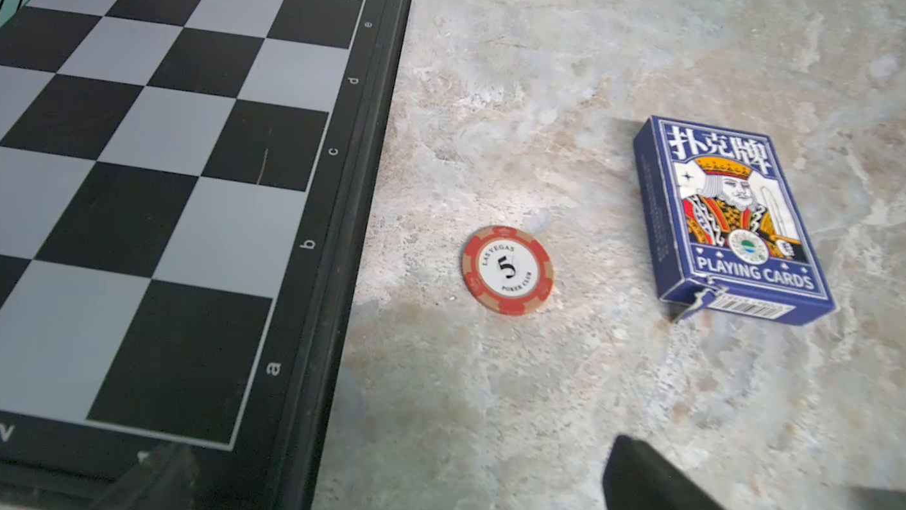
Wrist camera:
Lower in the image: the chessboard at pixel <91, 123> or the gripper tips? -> The gripper tips.
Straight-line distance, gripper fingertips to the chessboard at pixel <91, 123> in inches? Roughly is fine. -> Approx. 7 in.
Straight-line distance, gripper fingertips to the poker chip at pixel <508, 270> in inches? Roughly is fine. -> Approx. 4 in.
